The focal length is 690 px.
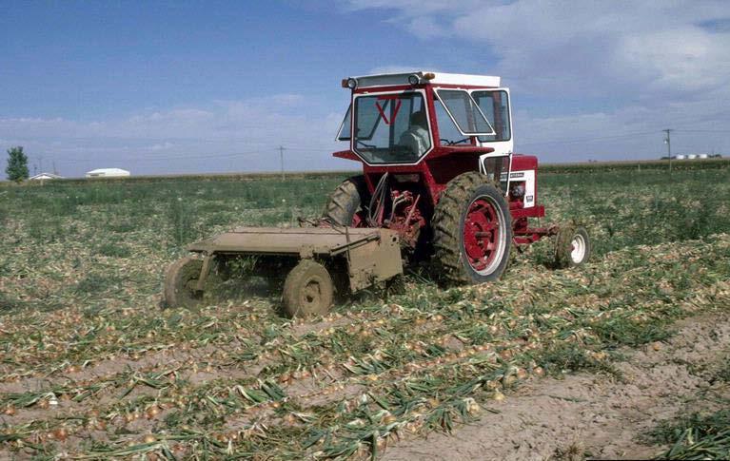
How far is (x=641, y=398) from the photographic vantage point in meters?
4.83

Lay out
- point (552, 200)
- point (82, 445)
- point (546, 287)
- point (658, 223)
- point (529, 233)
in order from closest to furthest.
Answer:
point (82, 445), point (546, 287), point (529, 233), point (658, 223), point (552, 200)

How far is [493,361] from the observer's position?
5.29 metres

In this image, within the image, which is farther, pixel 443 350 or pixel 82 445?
pixel 443 350

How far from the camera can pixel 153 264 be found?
11.0 meters

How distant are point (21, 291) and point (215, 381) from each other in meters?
5.52

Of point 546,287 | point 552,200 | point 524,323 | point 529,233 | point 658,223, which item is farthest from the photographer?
point 552,200

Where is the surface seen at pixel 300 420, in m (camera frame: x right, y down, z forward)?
(-0.41, 1.20, 4.38)

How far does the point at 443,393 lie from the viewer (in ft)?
15.5

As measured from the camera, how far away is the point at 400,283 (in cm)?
779

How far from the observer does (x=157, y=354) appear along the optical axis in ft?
19.1

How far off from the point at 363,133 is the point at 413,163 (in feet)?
2.71

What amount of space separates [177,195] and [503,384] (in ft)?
85.5

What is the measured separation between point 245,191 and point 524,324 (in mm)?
25836

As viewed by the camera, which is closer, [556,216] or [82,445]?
[82,445]

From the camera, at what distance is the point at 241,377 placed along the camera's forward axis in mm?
5258

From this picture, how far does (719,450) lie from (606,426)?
31.0 inches

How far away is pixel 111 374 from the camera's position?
531 cm

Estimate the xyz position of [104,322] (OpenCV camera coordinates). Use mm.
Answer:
(-2573, 911, 6852)

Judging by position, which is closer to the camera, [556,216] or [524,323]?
[524,323]

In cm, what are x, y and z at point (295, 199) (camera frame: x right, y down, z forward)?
(-247, -112, 2470)

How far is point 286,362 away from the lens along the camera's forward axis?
213 inches

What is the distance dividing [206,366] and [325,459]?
1899mm
